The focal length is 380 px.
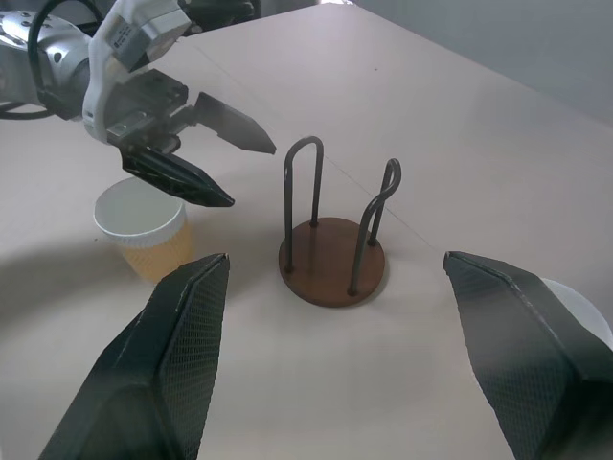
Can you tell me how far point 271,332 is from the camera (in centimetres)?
32.5

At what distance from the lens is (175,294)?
0.074m

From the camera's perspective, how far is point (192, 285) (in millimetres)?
78

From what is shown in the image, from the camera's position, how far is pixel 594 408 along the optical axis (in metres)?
0.058

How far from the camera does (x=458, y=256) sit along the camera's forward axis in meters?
0.098

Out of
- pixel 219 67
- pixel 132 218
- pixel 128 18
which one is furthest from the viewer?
pixel 219 67

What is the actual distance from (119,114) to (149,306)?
22.1 centimetres

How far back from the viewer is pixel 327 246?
1.243 feet

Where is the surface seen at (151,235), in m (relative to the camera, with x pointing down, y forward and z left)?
(0.004, 0.293, 0.116)

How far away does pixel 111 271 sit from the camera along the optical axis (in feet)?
1.189

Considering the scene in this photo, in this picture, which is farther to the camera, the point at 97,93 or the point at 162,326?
the point at 97,93

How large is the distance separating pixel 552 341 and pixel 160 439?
67 mm

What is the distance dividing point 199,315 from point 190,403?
0.017 meters

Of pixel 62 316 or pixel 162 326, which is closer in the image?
pixel 162 326

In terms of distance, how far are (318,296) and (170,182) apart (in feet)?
0.549

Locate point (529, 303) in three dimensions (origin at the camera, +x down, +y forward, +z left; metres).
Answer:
(0.014, 0.069, -0.042)

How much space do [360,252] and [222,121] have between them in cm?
15.6

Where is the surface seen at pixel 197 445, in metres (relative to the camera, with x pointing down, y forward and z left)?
(0.043, 0.074, 0.021)

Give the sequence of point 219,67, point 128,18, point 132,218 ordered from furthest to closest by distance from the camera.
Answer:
1. point 219,67
2. point 132,218
3. point 128,18

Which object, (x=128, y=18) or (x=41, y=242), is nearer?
(x=128, y=18)

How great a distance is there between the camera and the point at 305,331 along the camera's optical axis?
32.7cm

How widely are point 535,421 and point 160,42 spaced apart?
9.76 inches

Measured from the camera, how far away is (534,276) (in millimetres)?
78
